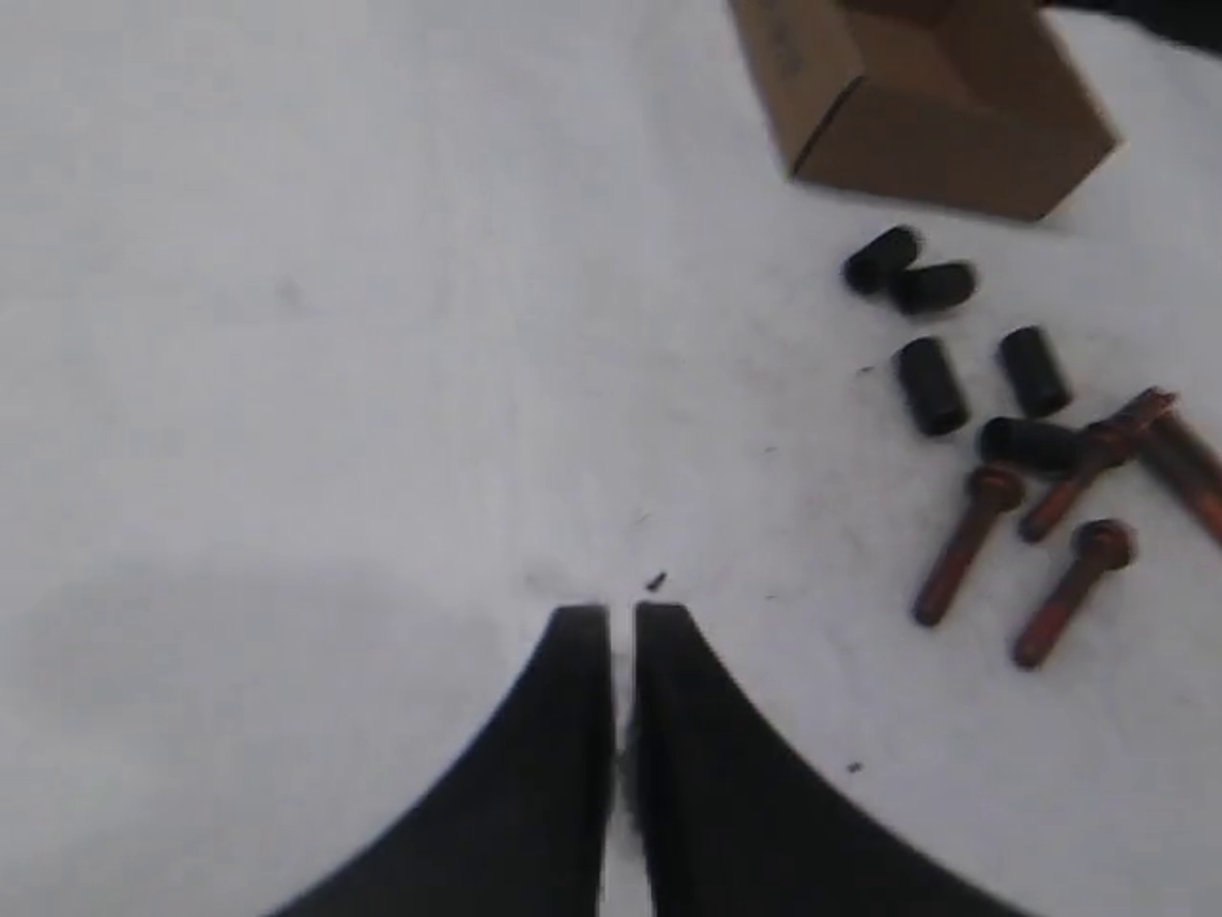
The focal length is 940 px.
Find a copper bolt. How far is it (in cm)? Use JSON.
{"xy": [1114, 440], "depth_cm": 36.8}
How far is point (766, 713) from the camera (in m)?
0.258
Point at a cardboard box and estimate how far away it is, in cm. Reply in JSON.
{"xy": [951, 104], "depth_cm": 38.3}
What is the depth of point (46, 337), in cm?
23.9
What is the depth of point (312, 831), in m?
0.201
